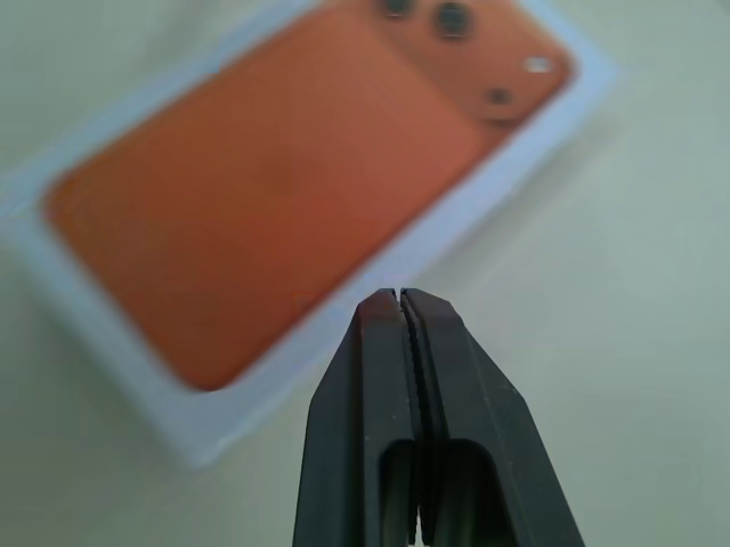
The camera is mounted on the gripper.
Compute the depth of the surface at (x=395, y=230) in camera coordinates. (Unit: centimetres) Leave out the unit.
14

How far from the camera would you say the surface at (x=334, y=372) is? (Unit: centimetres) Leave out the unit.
7

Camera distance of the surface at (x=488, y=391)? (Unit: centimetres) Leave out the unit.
7

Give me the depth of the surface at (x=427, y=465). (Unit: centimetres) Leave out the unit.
6

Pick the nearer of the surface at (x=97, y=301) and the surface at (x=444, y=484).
surface at (x=444, y=484)

